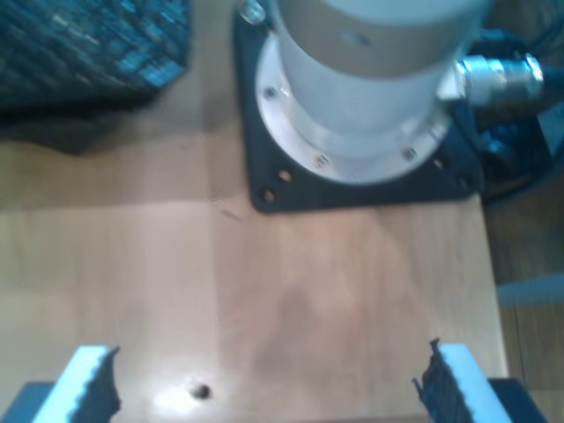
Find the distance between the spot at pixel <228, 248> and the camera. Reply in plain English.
In camera coordinates, the spot at pixel <228, 248> has a depth of 33.9 centimetres.
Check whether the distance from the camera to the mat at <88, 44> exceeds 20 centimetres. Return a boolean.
True
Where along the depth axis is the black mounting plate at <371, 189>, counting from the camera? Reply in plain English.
The depth of the black mounting plate at <371, 189> is 32.4 centimetres.
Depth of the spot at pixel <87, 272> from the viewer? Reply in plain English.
The camera is separated from the spot at pixel <87, 272> by 33.7 centimetres.
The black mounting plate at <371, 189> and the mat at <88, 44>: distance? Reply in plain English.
As the crow flies, the black mounting plate at <371, 189> to the mat at <88, 44> is 17.3 centimetres.
